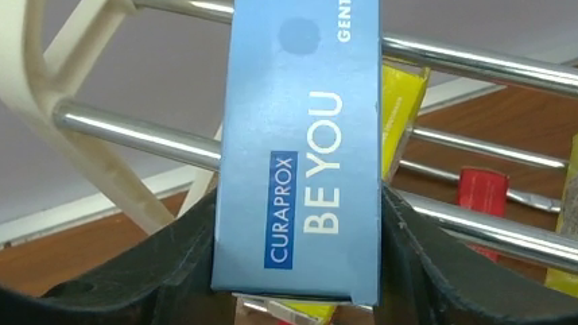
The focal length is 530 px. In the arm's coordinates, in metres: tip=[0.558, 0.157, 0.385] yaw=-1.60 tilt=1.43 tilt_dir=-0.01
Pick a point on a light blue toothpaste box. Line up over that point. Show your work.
Light blue toothpaste box: pixel (298, 211)
Going straight down, the gripper lands at: (302, 189)
Gap right in the picture ≈ 0.004 m
Gap up in the picture ≈ -0.019 m
Picture right, in the arm's axes = (cos(yaw), sin(yaw)) = (cos(-1.60), sin(-1.60)) = (-0.029, -1.000)
Picture up, in the arm's axes = (-sin(yaw), cos(yaw)) = (1.000, -0.029)
Move = gap right × picture right + gap up × picture up = 0.004 × (-0.029, -1.000) + (-0.019) × (1.000, -0.029) = (-0.019, -0.003) m
New position = tip + move = (0.558, 0.157) + (-0.019, -0.003) = (0.539, 0.154) m
Distance to move = √((-0.019)² + (-0.003)²) = 0.019 m
Lined up before the move (within 0.02 m)? 0.019 < 0.02, so yes
